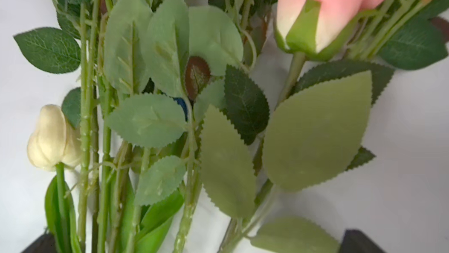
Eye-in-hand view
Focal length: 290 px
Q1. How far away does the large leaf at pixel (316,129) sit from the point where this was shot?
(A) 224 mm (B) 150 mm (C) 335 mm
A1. B

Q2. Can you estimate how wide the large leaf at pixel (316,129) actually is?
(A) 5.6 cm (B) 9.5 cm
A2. A

